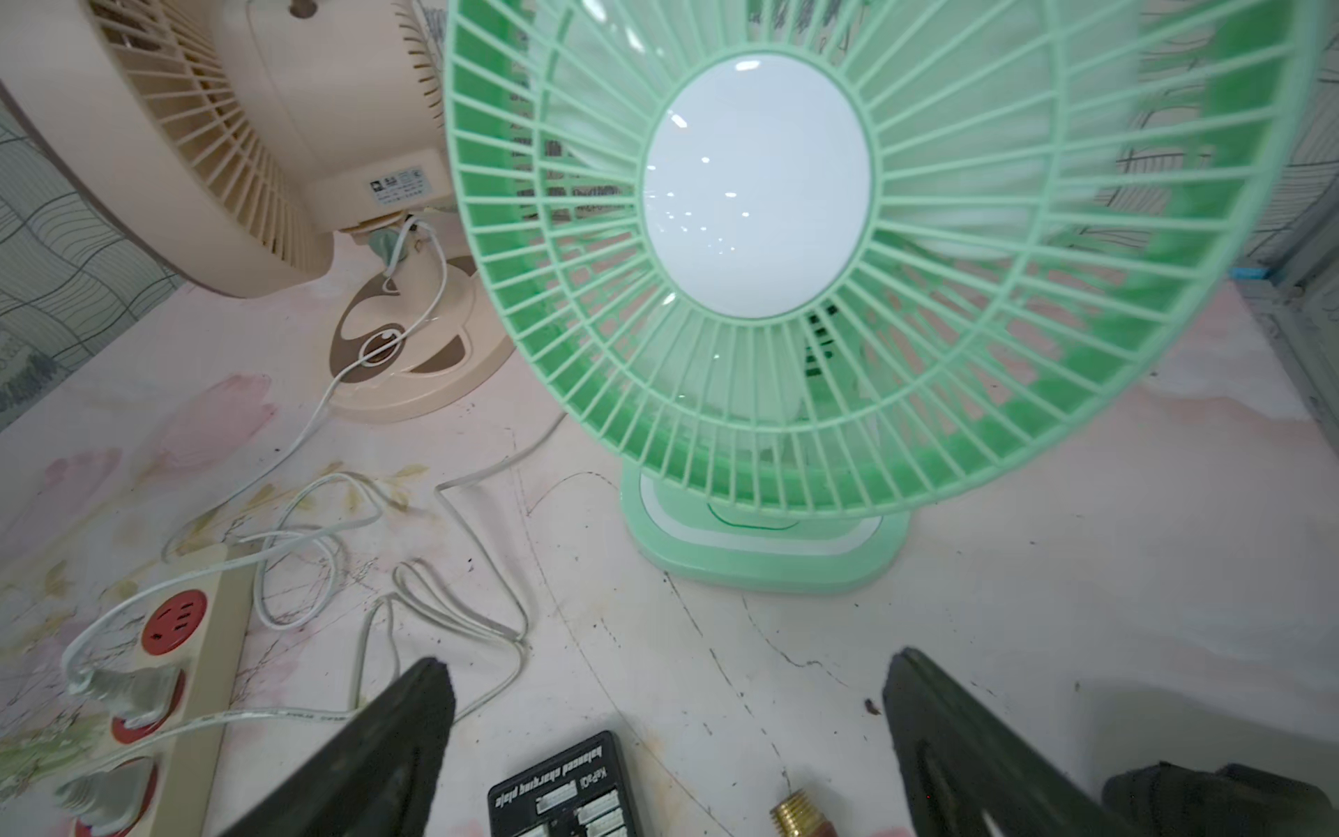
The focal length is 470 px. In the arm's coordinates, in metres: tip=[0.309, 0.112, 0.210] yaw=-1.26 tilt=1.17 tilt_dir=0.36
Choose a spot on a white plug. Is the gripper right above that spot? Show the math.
White plug: pixel (132, 692)
Spot straight below the gripper: (706, 773)
Offset right in the picture ≈ -0.310 m
Offset up in the picture ≈ 0.030 m
Picture right, in the arm's axes = (cos(yaw), sin(yaw)) = (cos(-1.26), sin(-1.26)) = (0.306, -0.952)
Picture up, in the arm's axes = (-sin(yaw), cos(yaw)) = (0.952, 0.306)
Move = offset right * picture right + offset up * picture up = -0.310 * (0.306, -0.952) + 0.030 * (0.952, 0.306) = (-0.066, 0.304) m
Goal = tip + move = (0.309, 0.112) + (-0.066, 0.304) = (0.243, 0.416) m
Distance to move = sqrt((-0.066)^2 + 0.304^2) = 0.311 m
Lined up (within 0.02 m)? 0.311 >= 0.02, so no
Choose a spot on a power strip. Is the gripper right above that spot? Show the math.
Power strip: pixel (197, 620)
Spot straight below the gripper: (706, 773)
Offset right in the picture ≈ -0.321 m
Offset up in the picture ≈ 0.073 m
Picture right, in the arm's axes = (cos(yaw), sin(yaw)) = (cos(-1.26), sin(-1.26)) = (0.306, -0.952)
Picture up, in the arm's axes = (-sin(yaw), cos(yaw)) = (0.952, 0.306)
Move = offset right * picture right + offset up * picture up = -0.321 * (0.306, -0.952) + 0.073 * (0.952, 0.306) = (-0.029, 0.328) m
Goal = tip + move = (0.309, 0.112) + (-0.029, 0.328) = (0.280, 0.440) m
Distance to move = sqrt((-0.029)^2 + 0.328^2) = 0.329 m
Lined up (within 0.02 m)? 0.329 >= 0.02, so no
